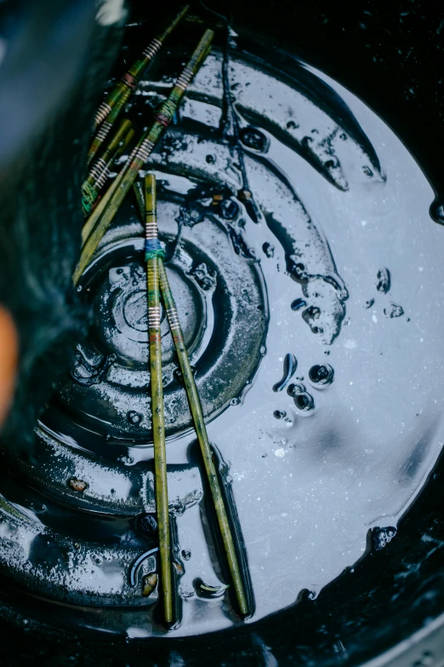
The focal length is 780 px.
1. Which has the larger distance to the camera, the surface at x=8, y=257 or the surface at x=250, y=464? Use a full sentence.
Comparing the surface at x=8, y=257 with the surface at x=250, y=464, the object at greater depth is the surface at x=250, y=464.
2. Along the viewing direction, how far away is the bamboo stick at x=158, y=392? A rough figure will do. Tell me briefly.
The bamboo stick at x=158, y=392 sits 384 mm from the camera.
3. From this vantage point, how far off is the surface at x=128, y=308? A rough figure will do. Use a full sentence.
The surface at x=128, y=308 lies at roughly 408 mm from the camera.
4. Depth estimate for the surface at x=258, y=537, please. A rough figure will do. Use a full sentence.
Measured from the camera, the surface at x=258, y=537 is 393 mm away.
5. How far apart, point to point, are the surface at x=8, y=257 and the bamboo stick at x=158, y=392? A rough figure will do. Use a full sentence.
The straight-line distance between the surface at x=8, y=257 and the bamboo stick at x=158, y=392 is 98 mm.
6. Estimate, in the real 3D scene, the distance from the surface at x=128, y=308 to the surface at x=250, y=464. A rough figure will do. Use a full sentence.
The distance of the surface at x=128, y=308 from the surface at x=250, y=464 is about 103 mm.
